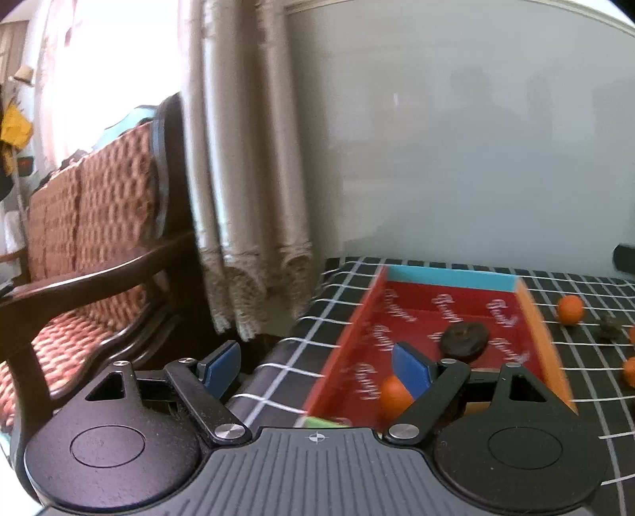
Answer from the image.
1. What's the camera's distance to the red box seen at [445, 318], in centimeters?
32.4 centimeters from the camera.
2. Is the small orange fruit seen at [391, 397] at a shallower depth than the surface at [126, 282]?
Yes
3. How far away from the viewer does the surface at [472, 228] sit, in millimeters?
The camera is 471 millimeters from the surface at [472, 228].
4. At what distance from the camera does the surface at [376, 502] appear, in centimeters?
Looks like 4.0 centimeters.
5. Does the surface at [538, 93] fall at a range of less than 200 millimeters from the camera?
No
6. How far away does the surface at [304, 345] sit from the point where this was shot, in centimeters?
Approximately 30.4 centimeters.
